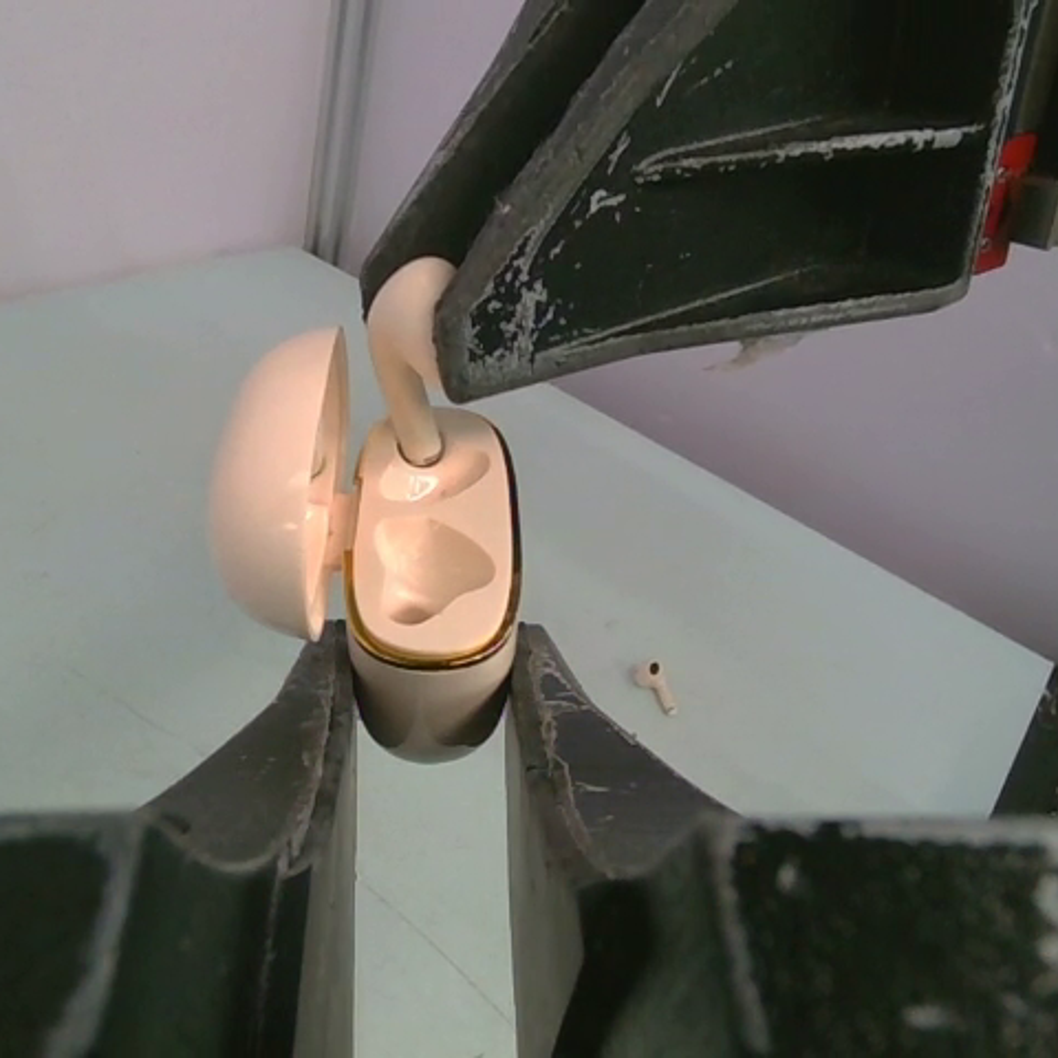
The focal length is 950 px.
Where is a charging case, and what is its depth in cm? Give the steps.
Pixel: (419, 534)
Edge pixels: (241, 389), (512, 661)
Size in pixels = √((512 - 241)² + (661 - 389)²) = 384 px
Real size ≈ 4.8 cm
Depth = focal length · real size / size in pixels = 950 · 4.8 / 384 = 11.9 cm
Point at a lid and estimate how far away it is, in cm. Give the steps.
Pixel: (283, 435)
Edge pixels: (211, 476), (336, 484)
Size in pixels = √((336 - 211)² + (484 - 476)²) = 125 px
Real size ≈ 1.5 cm
Depth = focal length · real size / size in pixels = 950 · 1.5 / 125 = 11.4 cm
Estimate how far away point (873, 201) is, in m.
0.136
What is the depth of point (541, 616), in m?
0.522
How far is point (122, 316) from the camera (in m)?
0.706
